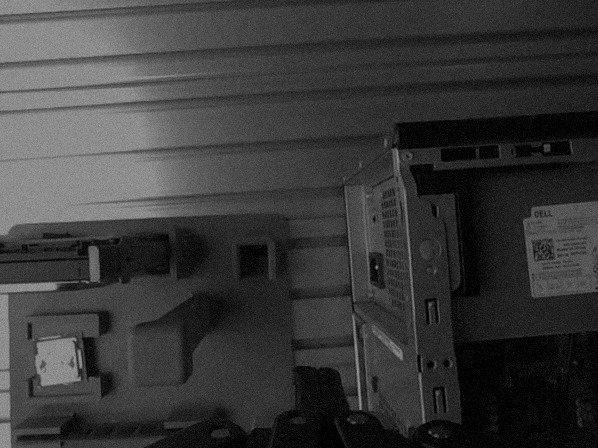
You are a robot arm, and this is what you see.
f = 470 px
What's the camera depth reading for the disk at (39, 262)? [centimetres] 21.5
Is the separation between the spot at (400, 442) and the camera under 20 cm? yes
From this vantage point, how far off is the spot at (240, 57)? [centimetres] 37.8
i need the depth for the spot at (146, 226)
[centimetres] 36.9
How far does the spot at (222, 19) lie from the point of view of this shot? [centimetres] 37.8
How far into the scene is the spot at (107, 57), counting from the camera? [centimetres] 37.4
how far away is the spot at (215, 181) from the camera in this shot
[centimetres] 37.5
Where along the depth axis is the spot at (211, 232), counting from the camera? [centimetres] 36.8
